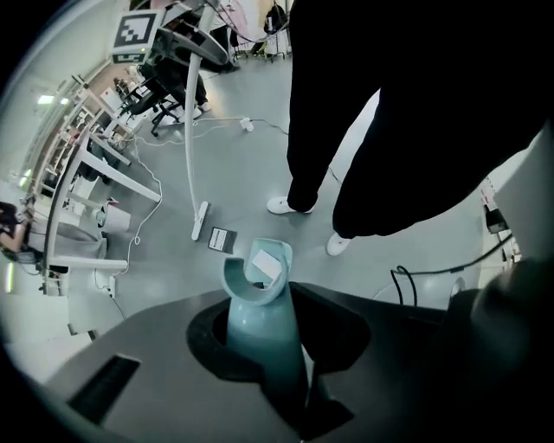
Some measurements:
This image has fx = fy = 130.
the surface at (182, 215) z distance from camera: 85.3 centimetres.
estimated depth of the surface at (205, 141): 102.3 centimetres.
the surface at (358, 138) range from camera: 95.1 centimetres.
